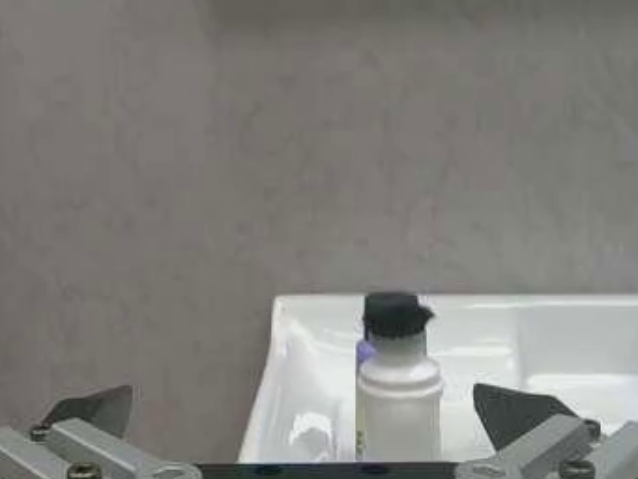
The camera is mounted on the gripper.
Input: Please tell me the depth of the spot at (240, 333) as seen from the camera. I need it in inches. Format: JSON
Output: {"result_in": 26.8}
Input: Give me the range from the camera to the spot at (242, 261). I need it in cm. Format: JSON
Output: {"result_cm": 66.8}
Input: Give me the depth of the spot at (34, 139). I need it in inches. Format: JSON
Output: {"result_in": 25.7}
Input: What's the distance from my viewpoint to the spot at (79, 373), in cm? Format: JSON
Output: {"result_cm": 69.2}
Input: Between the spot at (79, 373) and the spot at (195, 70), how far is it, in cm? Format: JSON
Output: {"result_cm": 30.6}
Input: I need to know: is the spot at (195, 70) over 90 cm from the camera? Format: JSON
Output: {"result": false}
